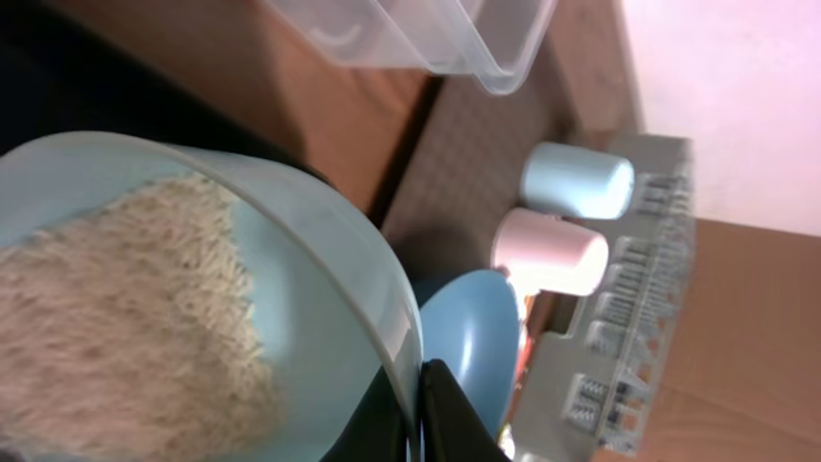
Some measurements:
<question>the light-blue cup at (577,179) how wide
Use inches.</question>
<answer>In reality, the light-blue cup at (577,179) is 2.5 inches wide.</answer>
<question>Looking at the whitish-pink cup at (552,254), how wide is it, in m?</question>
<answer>The whitish-pink cup at (552,254) measures 0.065 metres across.</answer>
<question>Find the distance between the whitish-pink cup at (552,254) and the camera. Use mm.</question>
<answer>The camera sees the whitish-pink cup at (552,254) at a depth of 366 millimetres.</answer>
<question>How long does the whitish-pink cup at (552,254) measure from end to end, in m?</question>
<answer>Judging from the image, the whitish-pink cup at (552,254) is about 0.102 metres long.</answer>
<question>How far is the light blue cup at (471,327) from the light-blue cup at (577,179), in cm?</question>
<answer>The real-world distance between the light blue cup at (471,327) and the light-blue cup at (577,179) is approximately 16.7 centimetres.</answer>
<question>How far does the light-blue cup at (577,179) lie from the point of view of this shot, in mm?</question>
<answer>The z-distance from the camera to the light-blue cup at (577,179) is 382 millimetres.</answer>
